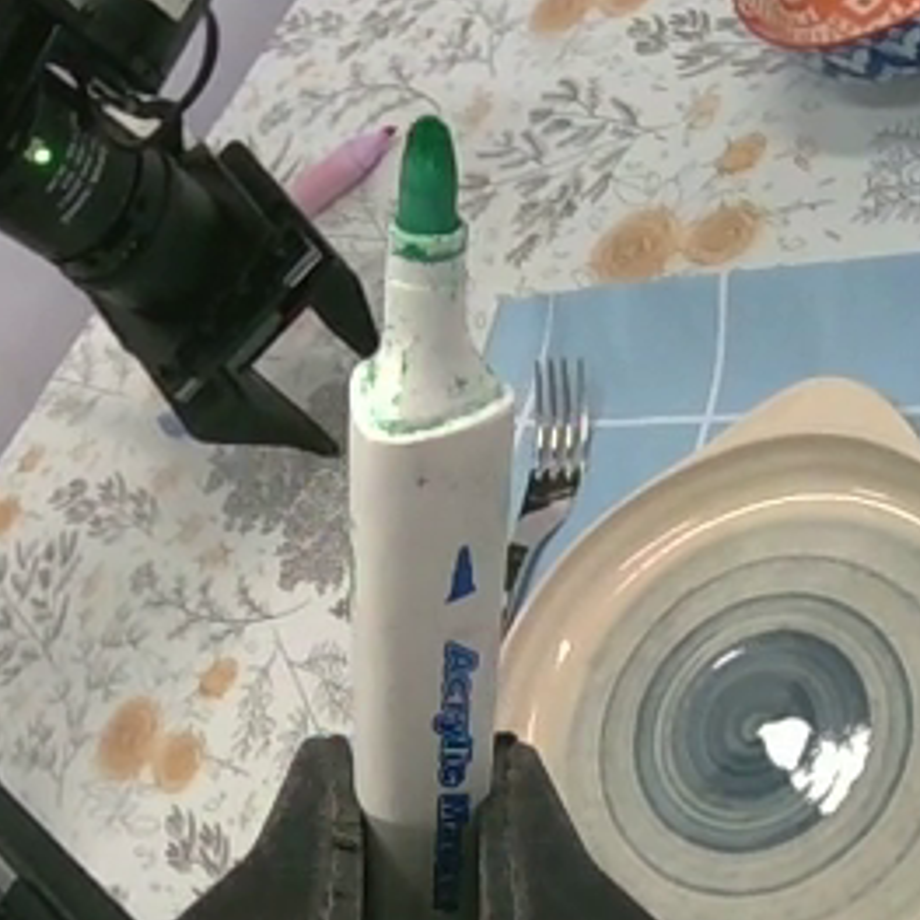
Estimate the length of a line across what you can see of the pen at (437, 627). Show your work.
True size: about 1.2 cm
Edges: (355, 627), (501, 627)
Size in the image = 501 - 355 = 146 px
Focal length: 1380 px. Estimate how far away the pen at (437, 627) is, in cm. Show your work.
Distance = focal length * true size / size in the image = 1380 * 1.2 / 146 = 11.3 cm
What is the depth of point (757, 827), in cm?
39.5
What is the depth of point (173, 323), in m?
0.53
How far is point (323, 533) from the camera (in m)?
0.59
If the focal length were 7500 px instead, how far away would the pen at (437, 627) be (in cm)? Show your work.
Distance = focal length * true size / size in the image = 7500 * 1.2 / 146 = 61.6 cm
